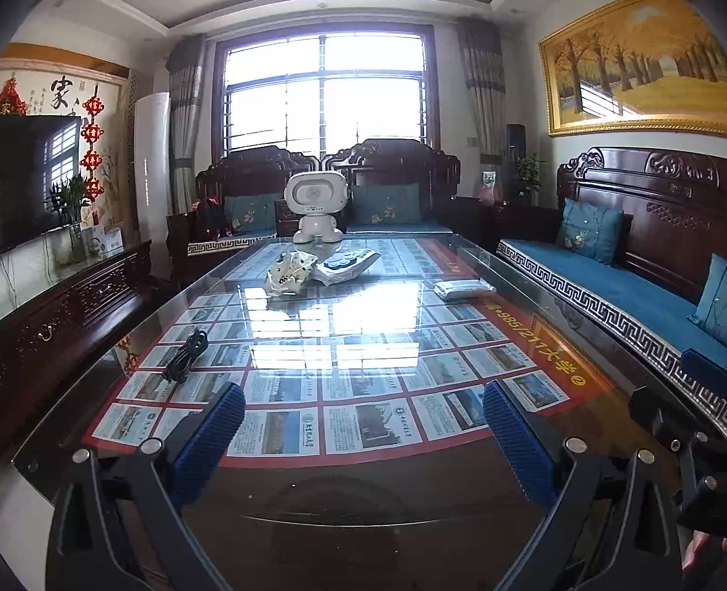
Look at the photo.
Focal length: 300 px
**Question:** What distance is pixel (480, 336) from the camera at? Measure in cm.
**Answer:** about 46.4 centimetres

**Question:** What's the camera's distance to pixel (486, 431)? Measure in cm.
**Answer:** about 27.4 centimetres

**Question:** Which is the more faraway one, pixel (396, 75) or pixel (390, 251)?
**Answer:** pixel (396, 75)

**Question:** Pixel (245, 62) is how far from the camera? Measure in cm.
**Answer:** about 194.3 centimetres

